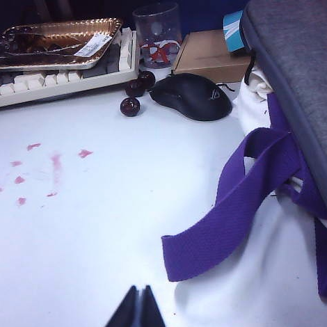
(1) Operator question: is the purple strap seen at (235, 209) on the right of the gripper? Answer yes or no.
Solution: yes
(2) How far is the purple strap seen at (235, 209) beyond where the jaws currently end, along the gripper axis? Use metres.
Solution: around 0.111 metres
